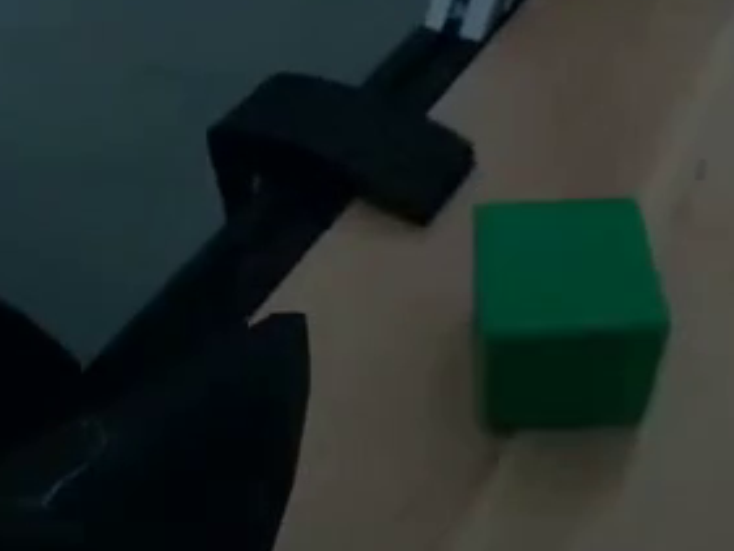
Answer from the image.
Q1. Width of the green cube greater than 1 cm? Reply YES or NO.
A1. YES

